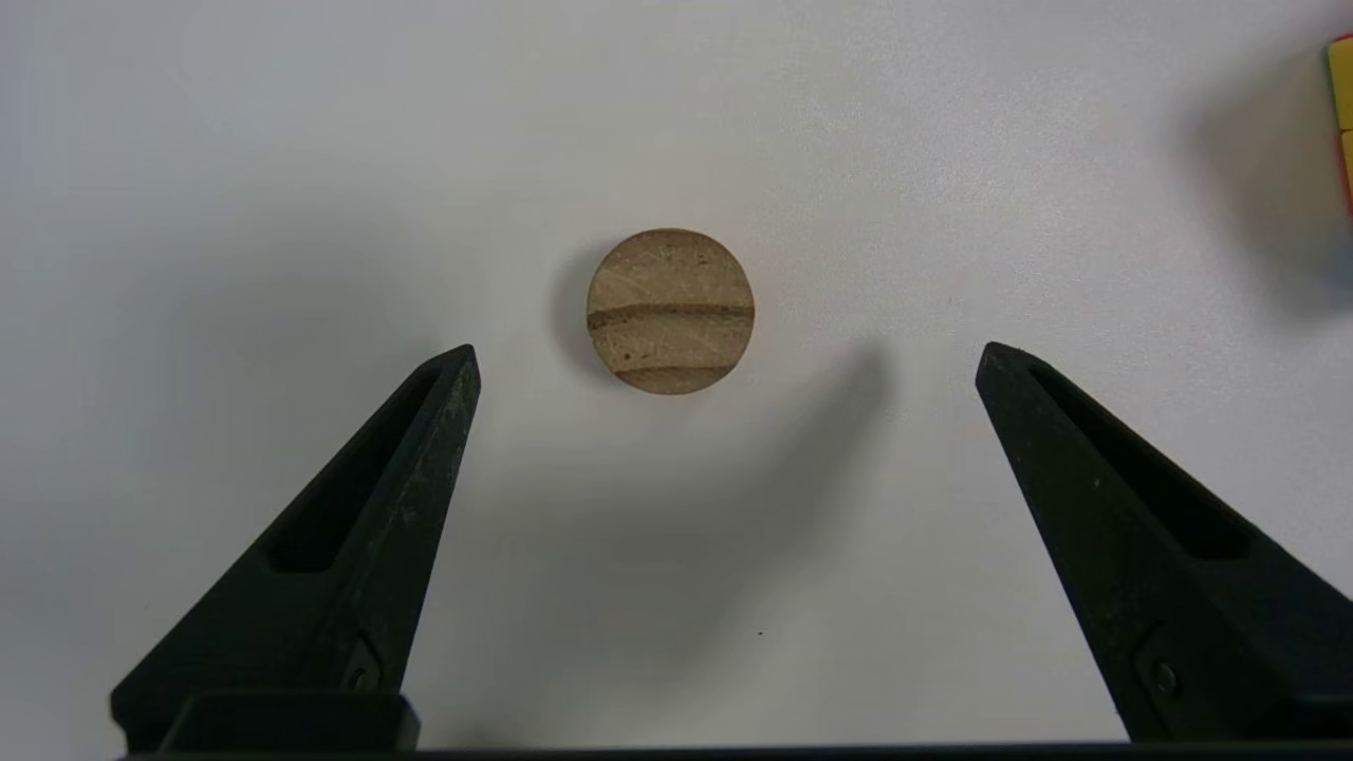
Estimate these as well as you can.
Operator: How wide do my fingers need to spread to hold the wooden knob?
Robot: 3.2 cm
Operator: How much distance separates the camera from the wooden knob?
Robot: 13.0 cm
